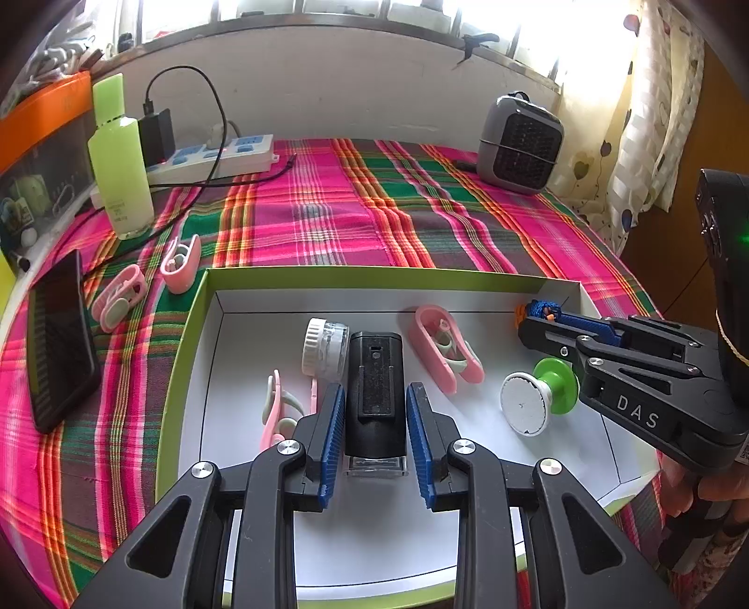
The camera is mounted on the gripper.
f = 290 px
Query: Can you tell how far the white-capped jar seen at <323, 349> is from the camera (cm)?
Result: 12.3 cm or so.
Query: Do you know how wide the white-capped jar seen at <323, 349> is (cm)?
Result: Maybe 2.0 cm.
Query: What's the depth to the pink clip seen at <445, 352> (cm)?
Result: The pink clip seen at <445, 352> sits about 14.5 cm away.
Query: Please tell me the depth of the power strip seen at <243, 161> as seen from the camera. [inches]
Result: 10.2 in or so.
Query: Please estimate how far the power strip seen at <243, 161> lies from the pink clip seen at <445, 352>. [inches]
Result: Close to 11.2 in.
